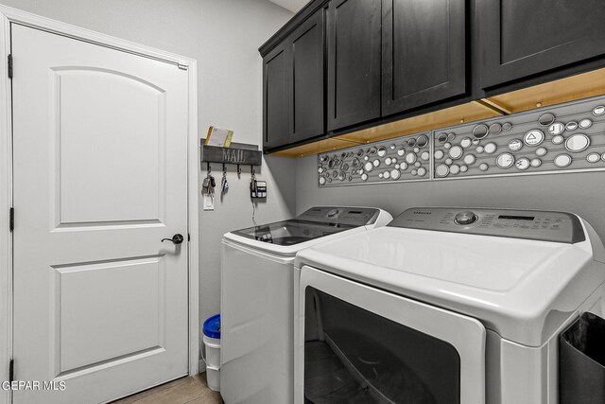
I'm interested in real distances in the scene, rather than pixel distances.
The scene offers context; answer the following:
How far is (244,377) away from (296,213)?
4.62 feet

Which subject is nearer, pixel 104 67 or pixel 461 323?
pixel 461 323

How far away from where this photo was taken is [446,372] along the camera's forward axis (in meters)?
0.58

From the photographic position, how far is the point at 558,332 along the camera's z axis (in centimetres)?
53

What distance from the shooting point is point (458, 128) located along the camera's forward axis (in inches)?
53.1

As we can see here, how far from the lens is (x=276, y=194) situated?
7.77 ft

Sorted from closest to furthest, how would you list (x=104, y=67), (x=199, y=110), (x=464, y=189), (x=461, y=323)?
(x=461, y=323), (x=464, y=189), (x=104, y=67), (x=199, y=110)

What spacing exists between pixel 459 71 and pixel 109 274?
211 centimetres

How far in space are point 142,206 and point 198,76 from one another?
1.01m

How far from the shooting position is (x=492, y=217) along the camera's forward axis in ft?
3.51

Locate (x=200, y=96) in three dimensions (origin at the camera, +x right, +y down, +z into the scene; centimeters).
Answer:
(-74, -77, 198)

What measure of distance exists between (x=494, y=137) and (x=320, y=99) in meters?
0.93

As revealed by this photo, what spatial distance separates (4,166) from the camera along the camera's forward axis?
1.40 metres

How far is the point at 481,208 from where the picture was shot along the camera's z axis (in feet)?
3.73

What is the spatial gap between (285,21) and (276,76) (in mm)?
716

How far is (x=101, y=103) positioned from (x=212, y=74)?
2.49 feet

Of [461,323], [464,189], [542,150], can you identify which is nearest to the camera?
[461,323]

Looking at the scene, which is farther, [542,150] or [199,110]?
[199,110]

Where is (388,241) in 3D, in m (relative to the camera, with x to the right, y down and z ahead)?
(0.33, 0.16, 1.06)

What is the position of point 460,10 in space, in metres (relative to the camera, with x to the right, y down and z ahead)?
(0.58, -0.70, 1.00)

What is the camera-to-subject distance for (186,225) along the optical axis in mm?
1932

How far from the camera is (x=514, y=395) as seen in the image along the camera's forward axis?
48cm

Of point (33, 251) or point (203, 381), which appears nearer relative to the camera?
point (33, 251)
